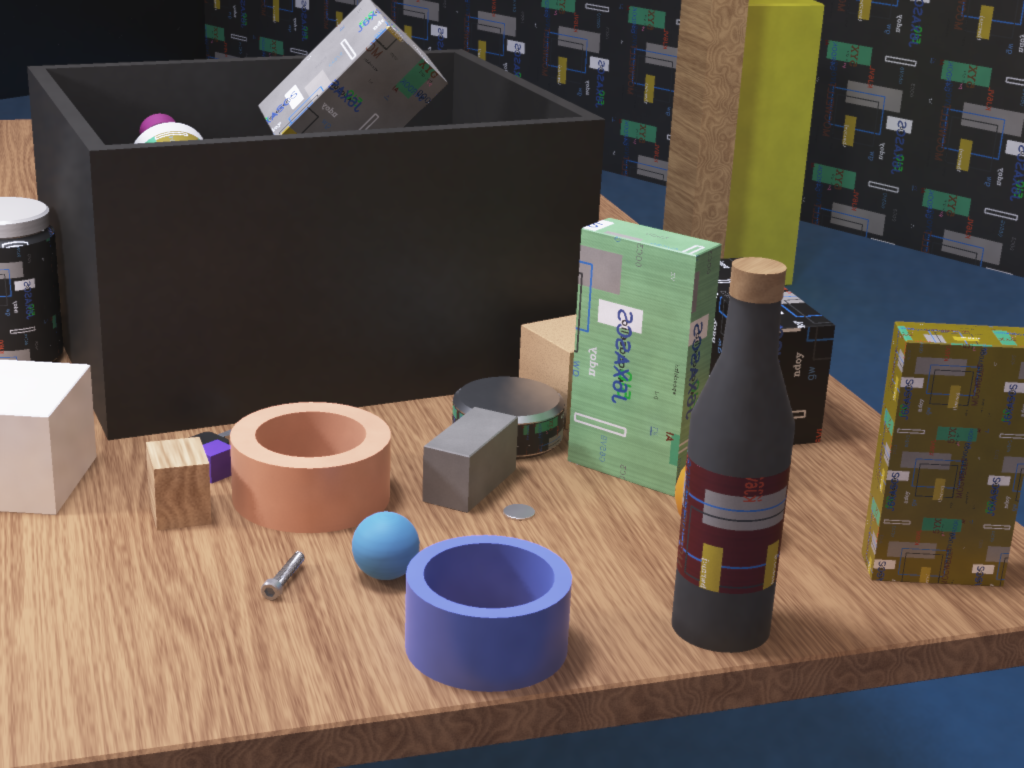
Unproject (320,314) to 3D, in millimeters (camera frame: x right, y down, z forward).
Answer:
(-147, -53, 1189)

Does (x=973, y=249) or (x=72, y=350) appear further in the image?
(x=973, y=249)

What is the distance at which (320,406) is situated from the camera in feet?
3.644

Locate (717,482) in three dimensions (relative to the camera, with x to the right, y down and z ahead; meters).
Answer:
(0.117, 0.056, 0.881)

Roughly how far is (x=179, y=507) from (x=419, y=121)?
0.570m

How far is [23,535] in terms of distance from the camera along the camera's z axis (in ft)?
3.334

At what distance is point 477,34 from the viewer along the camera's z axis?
4.514 m

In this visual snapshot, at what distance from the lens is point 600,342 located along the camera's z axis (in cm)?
110.5

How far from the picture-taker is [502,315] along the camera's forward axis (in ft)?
4.117

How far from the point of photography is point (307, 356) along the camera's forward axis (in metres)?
1.197

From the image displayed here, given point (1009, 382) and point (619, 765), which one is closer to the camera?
point (1009, 382)

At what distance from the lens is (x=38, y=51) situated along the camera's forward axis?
16.016 feet

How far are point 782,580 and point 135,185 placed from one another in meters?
0.522

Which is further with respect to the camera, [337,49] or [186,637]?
[337,49]

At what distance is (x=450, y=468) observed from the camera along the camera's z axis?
3.491 feet

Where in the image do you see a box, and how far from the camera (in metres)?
(947,456), 0.972 metres

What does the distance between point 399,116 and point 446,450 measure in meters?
0.314

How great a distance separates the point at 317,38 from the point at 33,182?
3.302 metres
